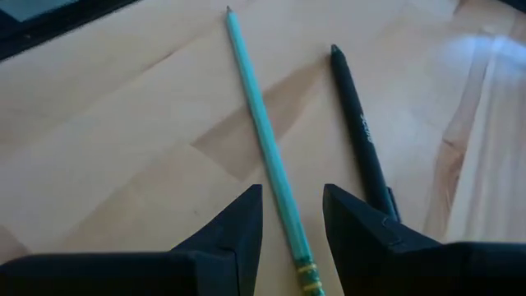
Which way should I push the thin green pencil at column 265, row 143 to get it closer to the black pen at column 359, row 132: left or right, from the camera's view? right
Left or right: which direction should I push the black pen at column 359, row 132 to widen its gap from the photo's centre line? right
